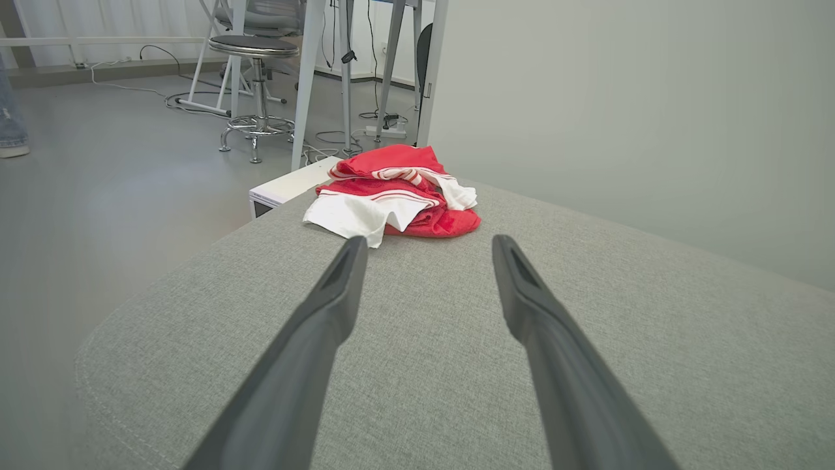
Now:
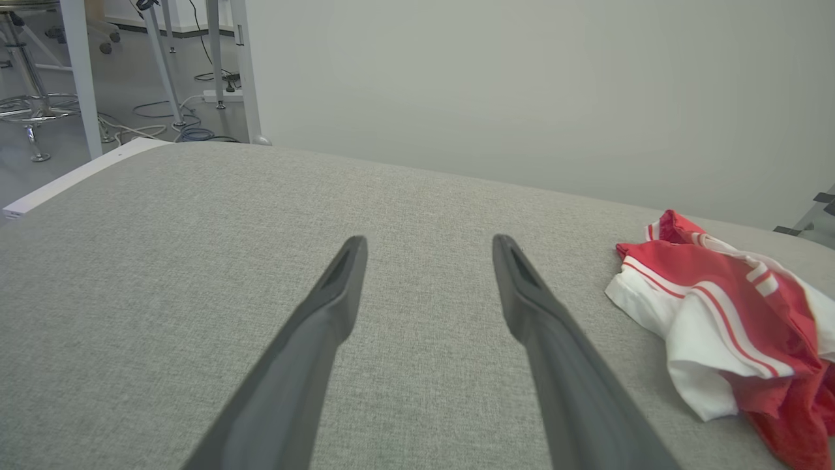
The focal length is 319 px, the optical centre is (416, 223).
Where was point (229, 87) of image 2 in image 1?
[385, 125]
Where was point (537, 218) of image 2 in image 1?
[680, 264]
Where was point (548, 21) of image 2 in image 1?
[707, 96]
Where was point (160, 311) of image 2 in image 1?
[410, 261]
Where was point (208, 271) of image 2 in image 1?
[432, 245]
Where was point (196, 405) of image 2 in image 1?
[440, 315]
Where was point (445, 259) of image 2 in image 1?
[597, 275]
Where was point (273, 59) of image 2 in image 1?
[450, 110]
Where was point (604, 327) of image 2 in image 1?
[737, 354]
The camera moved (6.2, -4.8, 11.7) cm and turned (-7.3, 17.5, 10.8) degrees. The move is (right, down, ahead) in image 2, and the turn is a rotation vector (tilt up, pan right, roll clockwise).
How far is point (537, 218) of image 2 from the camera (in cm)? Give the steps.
Same point in image 1: (680, 264)
Lens distortion: small
With the camera's turn undone = (680, 264) rotated by (7.3, -17.5, -10.8) degrees = (545, 186)
Shift in y = 186 - 218 = -32 px
Pixels from centre = 186 - 223 = -37 px
Depth = (focal length · move down - pixels from centre · move ahead) / shift = (319 · (-4.8) - (-37) · 11.7) / (-32) = (-1531.2 - (-432.9)) / (-32) = -1098.3 / (-32) = 34.3 cm
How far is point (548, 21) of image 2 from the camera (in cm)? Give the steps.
Same point in image 1: (707, 96)
Lens distortion: too large to triangulate
Estimated depth ≈ 50.1 cm
